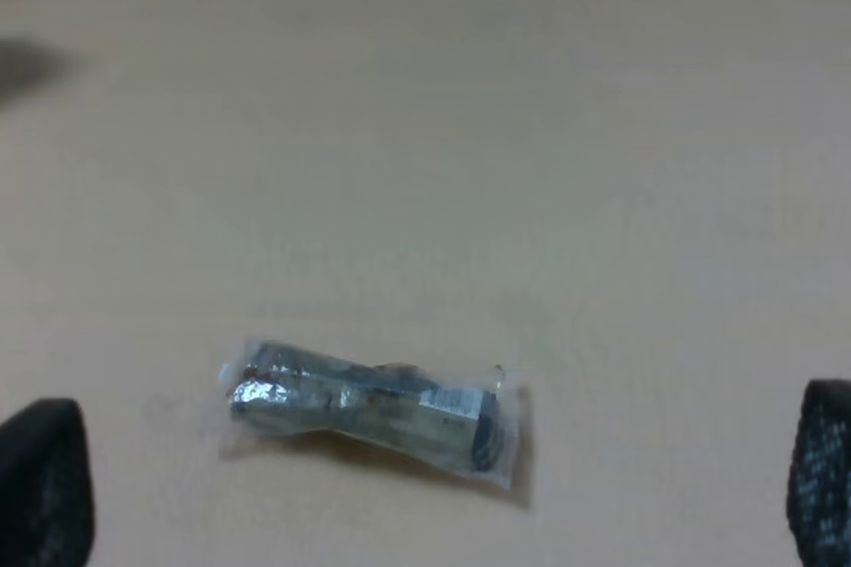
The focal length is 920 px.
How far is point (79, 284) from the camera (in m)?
0.46
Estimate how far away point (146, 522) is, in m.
0.38
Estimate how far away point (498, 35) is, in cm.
58.6
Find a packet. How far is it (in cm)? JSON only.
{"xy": [375, 404], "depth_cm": 37.5}
